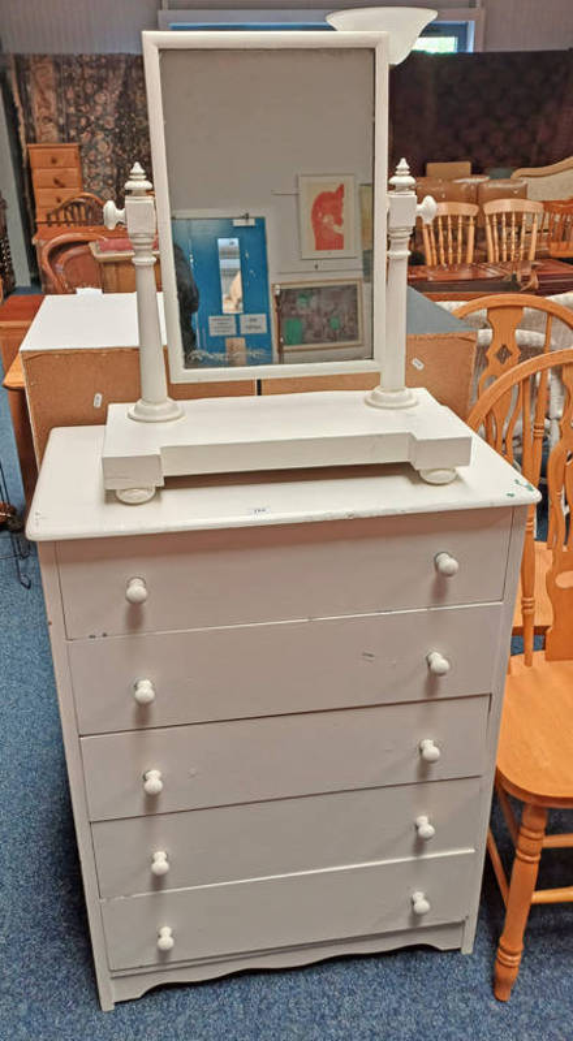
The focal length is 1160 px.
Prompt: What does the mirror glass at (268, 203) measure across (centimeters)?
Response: Just about 31.2 cm.

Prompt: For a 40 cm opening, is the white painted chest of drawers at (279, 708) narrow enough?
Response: no

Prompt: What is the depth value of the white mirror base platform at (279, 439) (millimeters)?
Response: Somewhere near 1781 mm.

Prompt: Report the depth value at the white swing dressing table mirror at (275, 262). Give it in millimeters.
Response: 1817 mm or so.

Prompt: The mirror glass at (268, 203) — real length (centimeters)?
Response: Somewhere around 48.4 cm.

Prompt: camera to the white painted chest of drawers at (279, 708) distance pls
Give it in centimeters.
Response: 188.9 cm from the camera.

